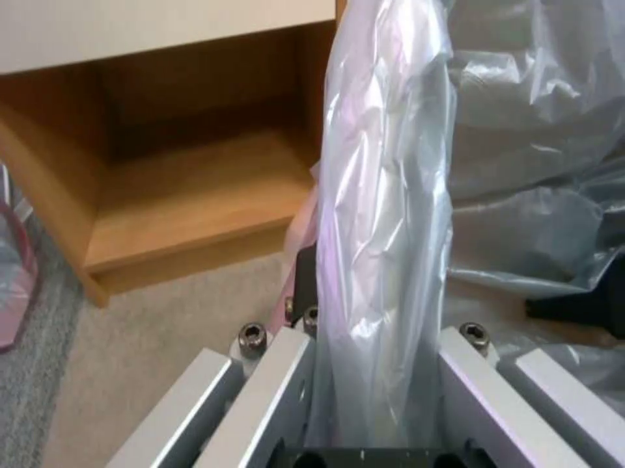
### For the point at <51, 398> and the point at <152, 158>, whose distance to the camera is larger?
point at <152, 158>

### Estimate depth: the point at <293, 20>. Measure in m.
0.345

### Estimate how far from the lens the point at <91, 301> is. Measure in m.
0.510

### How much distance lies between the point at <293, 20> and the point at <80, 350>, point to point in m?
0.457

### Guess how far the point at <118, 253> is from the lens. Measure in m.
0.468

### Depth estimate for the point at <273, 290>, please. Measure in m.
0.508

